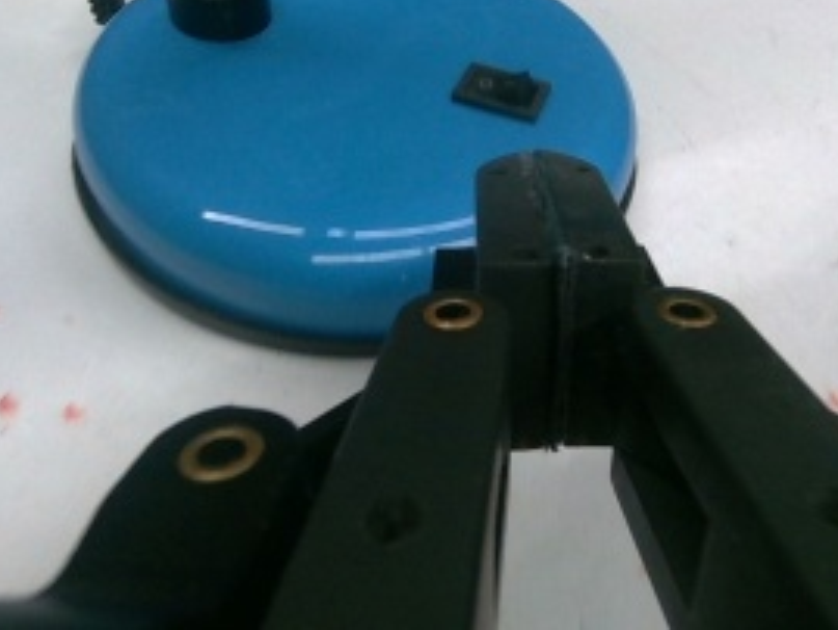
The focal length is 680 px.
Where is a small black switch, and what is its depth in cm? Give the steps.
Position in the image: (496, 92)
Edges: (462, 79), (544, 101)
Span in the image = sqrt((544 - 462)^2 + (101 - 79)^2) = 85 px
True span ≈ 2.0 cm
Distance from the camera = focal length * true span / span in the image = 680 * 2.0 / 85 = 16.0 cm
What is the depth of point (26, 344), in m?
0.14
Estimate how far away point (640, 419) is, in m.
0.08
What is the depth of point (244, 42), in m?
0.17
